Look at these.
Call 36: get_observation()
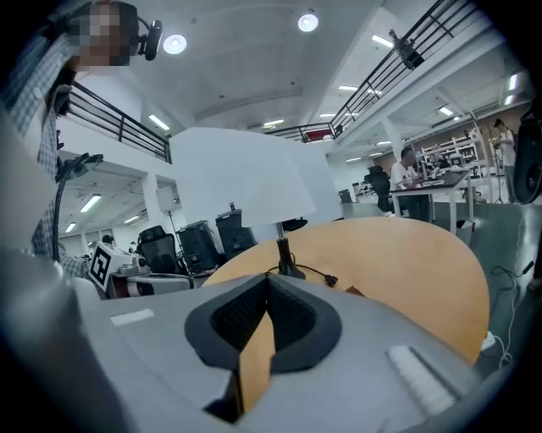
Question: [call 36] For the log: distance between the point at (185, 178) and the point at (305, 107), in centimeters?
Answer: 608 centimetres

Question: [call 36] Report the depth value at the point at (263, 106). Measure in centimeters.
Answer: 494 centimetres

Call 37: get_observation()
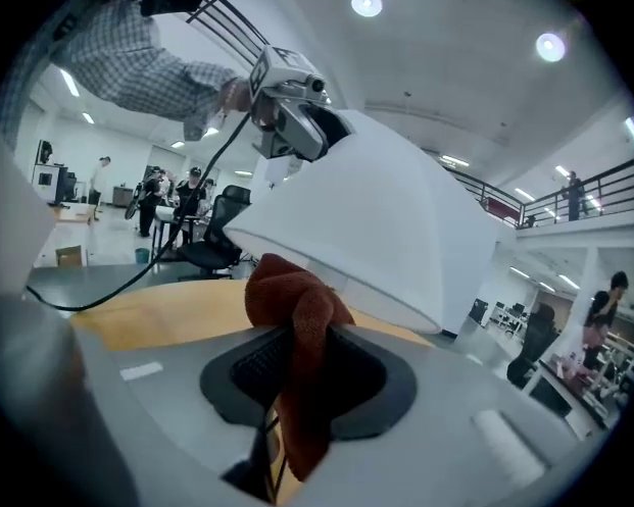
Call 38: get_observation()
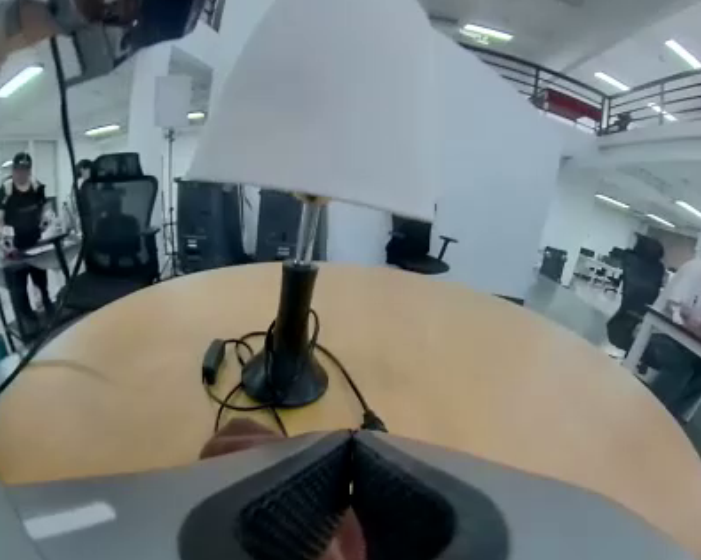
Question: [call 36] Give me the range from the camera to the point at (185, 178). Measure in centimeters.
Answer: 262 centimetres

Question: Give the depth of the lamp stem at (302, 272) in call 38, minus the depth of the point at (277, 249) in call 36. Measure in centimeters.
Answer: -40 centimetres

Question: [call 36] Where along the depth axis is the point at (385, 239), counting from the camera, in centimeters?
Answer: 37 centimetres

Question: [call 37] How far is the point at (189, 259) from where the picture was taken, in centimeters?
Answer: 102 centimetres

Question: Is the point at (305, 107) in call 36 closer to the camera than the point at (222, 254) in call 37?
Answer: nope

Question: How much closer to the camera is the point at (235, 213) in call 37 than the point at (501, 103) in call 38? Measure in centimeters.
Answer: 73 centimetres

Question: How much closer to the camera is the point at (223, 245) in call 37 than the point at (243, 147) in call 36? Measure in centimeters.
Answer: 120 centimetres

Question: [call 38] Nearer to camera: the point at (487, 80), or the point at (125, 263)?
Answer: the point at (125, 263)

